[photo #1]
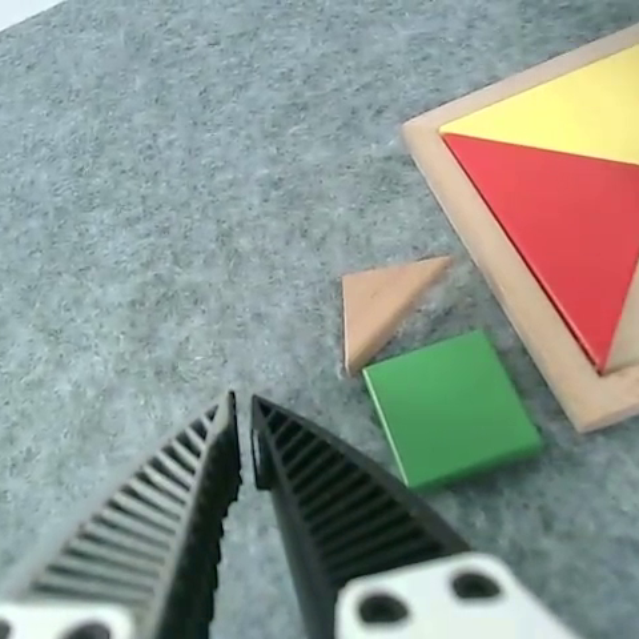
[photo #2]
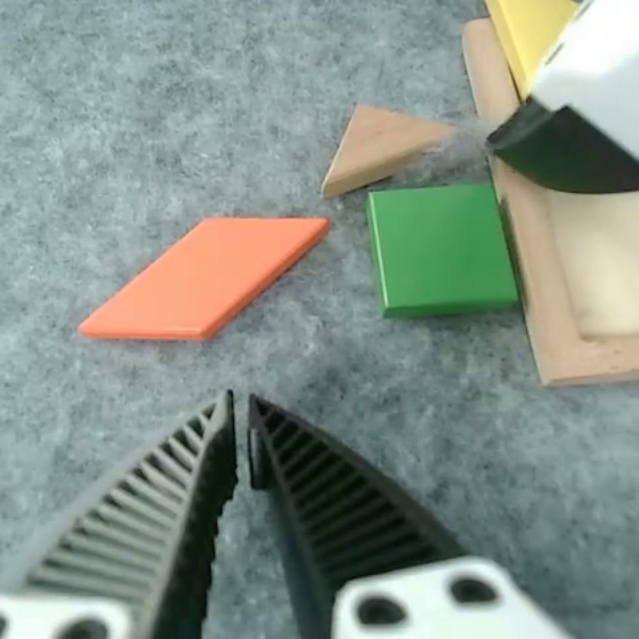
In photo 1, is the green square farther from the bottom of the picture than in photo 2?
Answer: No.
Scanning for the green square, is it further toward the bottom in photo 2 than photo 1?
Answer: No.
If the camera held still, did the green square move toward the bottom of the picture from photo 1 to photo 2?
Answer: No.
